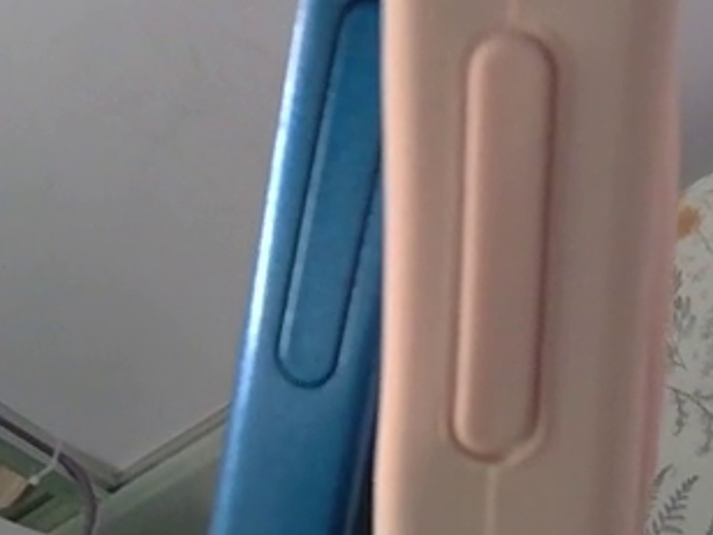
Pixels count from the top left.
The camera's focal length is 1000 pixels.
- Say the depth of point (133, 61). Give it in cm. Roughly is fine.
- 71 centimeters
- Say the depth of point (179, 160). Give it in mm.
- 755 millimeters
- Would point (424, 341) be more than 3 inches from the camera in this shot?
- No
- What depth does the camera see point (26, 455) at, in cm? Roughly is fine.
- 94 centimeters
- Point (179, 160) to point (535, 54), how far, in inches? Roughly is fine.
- 29 inches
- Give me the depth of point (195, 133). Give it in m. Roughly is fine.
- 0.74 meters
